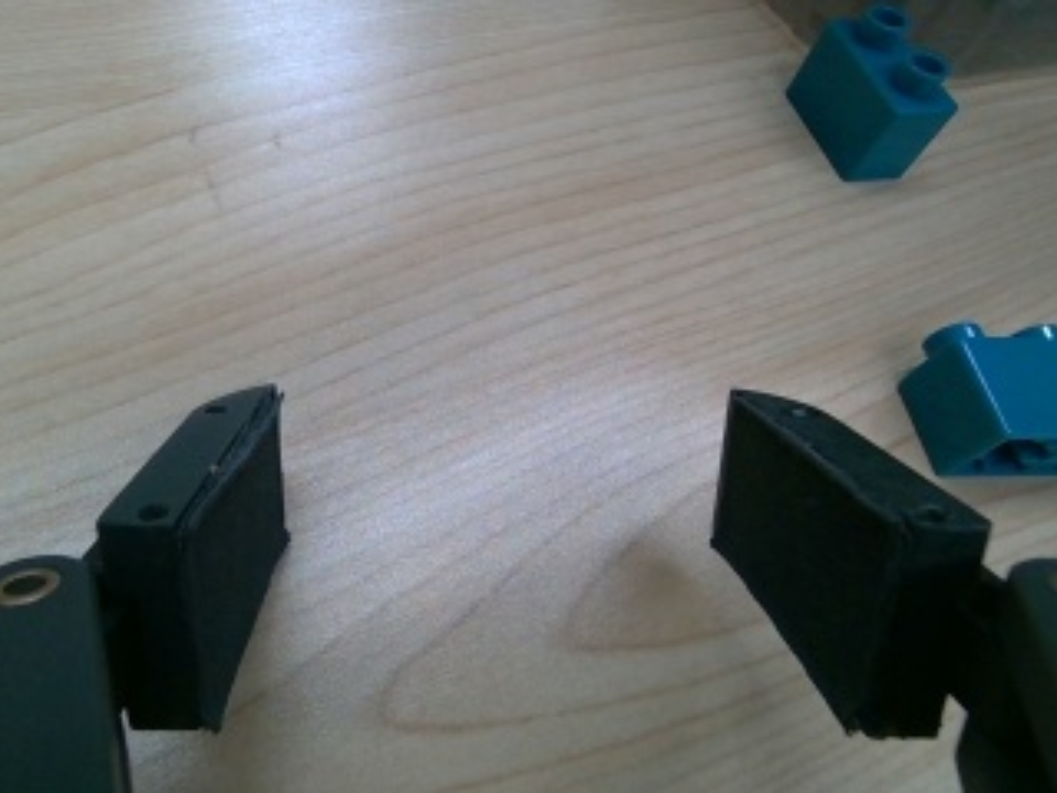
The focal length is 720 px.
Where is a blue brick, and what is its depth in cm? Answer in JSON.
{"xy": [870, 97], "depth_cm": 15.1}
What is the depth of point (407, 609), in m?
0.102
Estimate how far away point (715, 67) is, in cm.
17.7
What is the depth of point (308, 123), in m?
0.151
